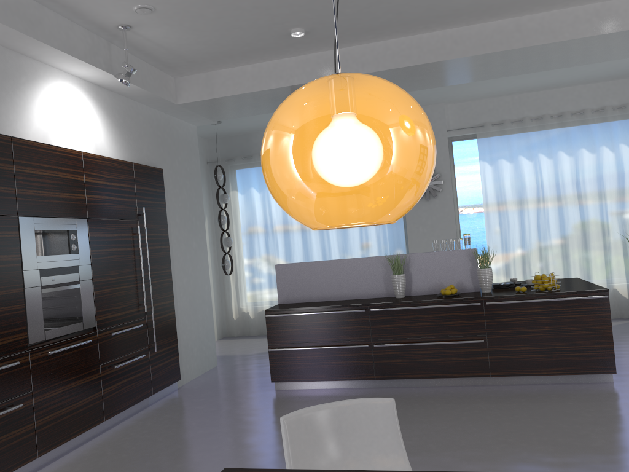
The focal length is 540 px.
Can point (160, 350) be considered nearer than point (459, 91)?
Yes

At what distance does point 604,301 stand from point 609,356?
1.64ft

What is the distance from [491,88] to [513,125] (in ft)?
2.63

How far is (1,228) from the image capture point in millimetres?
3895

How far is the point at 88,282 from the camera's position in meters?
4.76

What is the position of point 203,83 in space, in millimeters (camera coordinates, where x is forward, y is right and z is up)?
(6065, -1234, 1699)

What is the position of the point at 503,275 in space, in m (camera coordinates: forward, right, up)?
(8.33, 2.90, -0.60)

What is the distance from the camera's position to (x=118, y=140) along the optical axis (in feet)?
18.0

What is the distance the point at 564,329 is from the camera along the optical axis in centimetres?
500

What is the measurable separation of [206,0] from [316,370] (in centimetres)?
359

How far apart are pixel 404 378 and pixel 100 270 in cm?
306

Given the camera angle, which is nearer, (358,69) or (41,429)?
(41,429)

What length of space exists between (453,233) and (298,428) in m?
6.66

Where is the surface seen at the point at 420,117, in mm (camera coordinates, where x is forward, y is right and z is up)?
(1020, 198, 221)

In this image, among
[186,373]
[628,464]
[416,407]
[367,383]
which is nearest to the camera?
[628,464]

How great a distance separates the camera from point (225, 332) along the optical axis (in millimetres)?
9583

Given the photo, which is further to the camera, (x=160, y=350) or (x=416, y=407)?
(x=160, y=350)

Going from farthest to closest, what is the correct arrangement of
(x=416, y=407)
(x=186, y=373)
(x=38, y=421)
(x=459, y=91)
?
(x=459, y=91) → (x=186, y=373) → (x=416, y=407) → (x=38, y=421)

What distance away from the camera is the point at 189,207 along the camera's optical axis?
6.87 meters

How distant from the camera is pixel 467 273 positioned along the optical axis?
5.66 metres

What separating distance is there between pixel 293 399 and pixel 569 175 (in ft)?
18.0

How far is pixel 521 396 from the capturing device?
4795mm

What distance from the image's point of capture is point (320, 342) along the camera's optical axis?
5.56 metres
